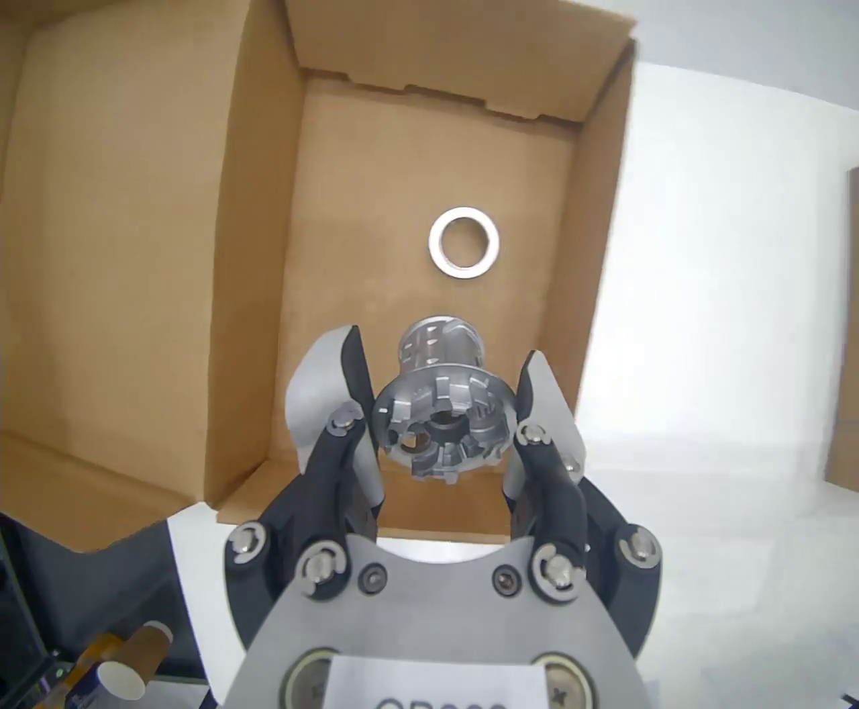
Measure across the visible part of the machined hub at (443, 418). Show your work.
Actual size ≈ 6.2 cm
Opposite edges: (420, 477), (478, 335)
Size in pixels = √((478 - 420)² + (477 - 335)²) = 153 px
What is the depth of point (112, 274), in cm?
18.1
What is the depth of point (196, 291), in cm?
17.7
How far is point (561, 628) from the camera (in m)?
0.05
